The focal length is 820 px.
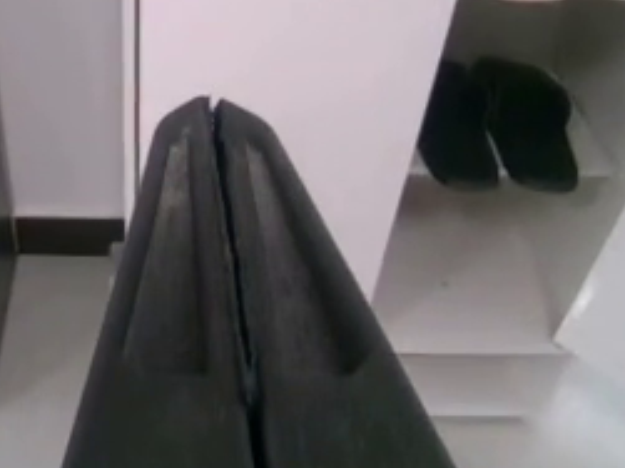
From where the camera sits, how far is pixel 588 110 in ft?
2.784

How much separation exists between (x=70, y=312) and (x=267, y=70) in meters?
0.506

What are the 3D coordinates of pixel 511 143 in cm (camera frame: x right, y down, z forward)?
(17.7, -8.4, 80.2)

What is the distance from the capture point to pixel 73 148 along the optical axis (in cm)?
94.0

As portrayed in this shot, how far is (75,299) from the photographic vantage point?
987 mm

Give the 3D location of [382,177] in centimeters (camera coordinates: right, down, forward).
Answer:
(5.4, -4.6, 69.7)

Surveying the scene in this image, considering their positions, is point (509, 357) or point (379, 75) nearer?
point (379, 75)

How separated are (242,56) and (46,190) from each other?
0.493 metres

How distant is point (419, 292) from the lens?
3.040ft

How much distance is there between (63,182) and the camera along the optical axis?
97.9 centimetres

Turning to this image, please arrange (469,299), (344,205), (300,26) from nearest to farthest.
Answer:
(300,26) < (344,205) < (469,299)

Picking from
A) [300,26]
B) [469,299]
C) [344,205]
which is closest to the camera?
[300,26]

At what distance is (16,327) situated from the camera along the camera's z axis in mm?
956

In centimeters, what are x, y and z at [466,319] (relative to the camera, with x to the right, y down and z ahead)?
(15.4, 8.7, 91.7)

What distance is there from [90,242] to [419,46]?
584 millimetres

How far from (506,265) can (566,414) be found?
18.4 cm

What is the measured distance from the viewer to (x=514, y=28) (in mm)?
898

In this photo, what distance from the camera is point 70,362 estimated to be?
940 millimetres

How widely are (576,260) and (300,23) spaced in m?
0.421

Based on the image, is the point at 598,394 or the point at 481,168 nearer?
the point at 481,168

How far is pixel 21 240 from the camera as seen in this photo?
3.361 feet

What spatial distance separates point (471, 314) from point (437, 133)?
22.3 centimetres

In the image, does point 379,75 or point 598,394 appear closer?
point 379,75
